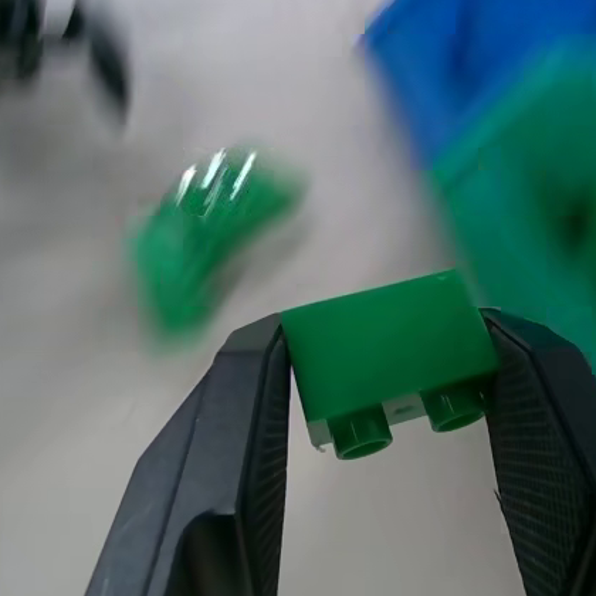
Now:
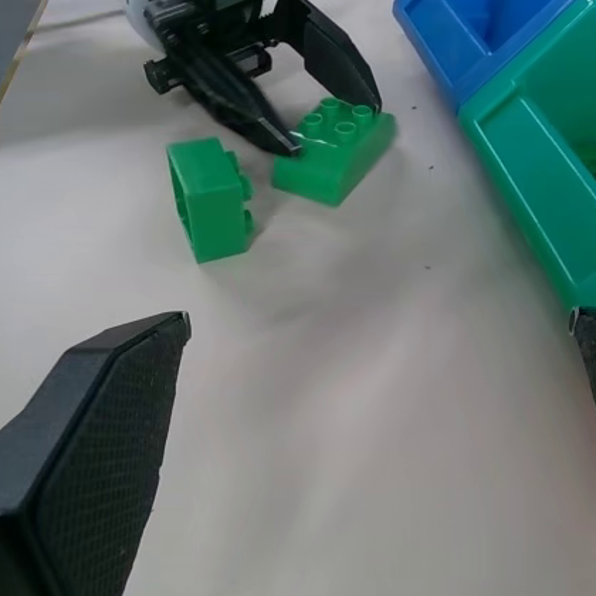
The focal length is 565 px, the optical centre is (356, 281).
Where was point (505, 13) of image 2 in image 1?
[473, 49]
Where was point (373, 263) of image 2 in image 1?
hidden
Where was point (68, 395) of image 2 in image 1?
on the gripper
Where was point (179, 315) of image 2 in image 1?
on the gripper
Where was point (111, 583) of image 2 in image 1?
on the gripper
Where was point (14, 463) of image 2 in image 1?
on the gripper
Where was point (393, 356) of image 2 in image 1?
hidden
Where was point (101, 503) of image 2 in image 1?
on the gripper
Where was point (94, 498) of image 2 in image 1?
on the gripper
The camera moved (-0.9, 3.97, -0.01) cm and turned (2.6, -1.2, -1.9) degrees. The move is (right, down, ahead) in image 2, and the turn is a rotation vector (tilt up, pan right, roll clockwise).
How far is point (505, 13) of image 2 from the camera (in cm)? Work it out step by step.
Match in image 1: (473, 49)
Lens distortion: small
With the camera's turn undone = (473, 49) rotated by (-2.6, 1.2, 1.9) degrees = (490, 82)
Disparity in y = 82 - 13 = 69 px
Pixels from centre = 82 - 281 = -199 px
Depth = (focal length * move down - pixels from centre * move ahead) / disparity = (565 * 3.97 - (-199) * (-0.01)) / 69 = (2243.05 - 1.99) / 69 = 2241.06 / 69 = 32.5 cm
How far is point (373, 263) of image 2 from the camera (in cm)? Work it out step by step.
Match in image 1: hidden, so can't triangulate
Estimated depth ~ 22.2 cm
